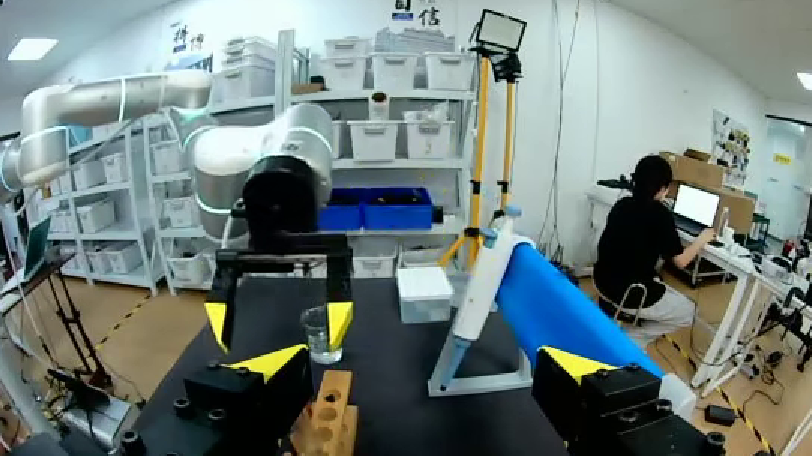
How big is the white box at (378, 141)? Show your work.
True size ≈ 24.8 cm
Endpoints: (351, 141), (395, 141)
Size in pixels = 395 - 351 = 44 px
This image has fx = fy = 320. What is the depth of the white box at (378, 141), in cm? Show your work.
Distance = focal length * true size / size in pixels = 320 * 24.8 / 44 = 180.4 cm
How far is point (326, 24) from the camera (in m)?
1.923
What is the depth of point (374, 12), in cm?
193.1
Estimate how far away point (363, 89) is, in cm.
180.4
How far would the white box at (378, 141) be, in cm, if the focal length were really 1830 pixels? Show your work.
Distance = focal length * true size / size in pixels = 1830 * 24.8 / 44 = 1031.5 cm
